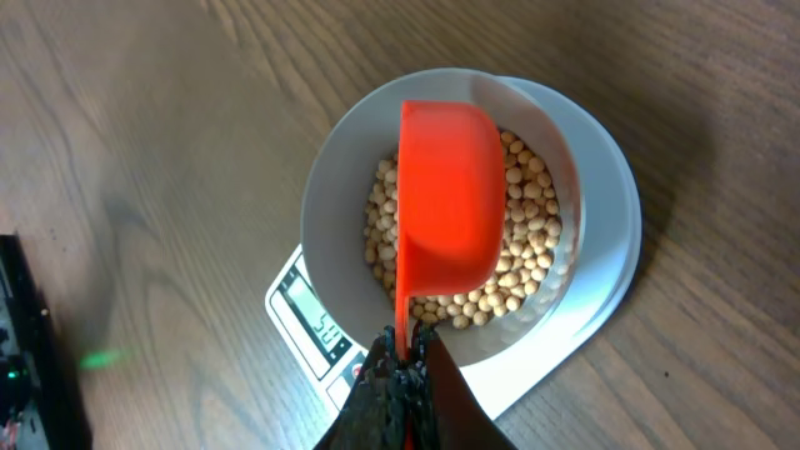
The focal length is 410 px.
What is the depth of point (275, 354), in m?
0.292
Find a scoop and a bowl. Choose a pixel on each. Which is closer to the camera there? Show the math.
Scoop: pixel (451, 173), depth ≈ 10.7 cm
Bowl: pixel (359, 144), depth ≈ 19.4 cm
Comparison: 10.7 < 19.4
Closer: scoop
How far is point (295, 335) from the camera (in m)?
0.265
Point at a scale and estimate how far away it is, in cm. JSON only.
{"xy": [329, 354], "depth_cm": 25.1}
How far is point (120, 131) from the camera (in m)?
0.419
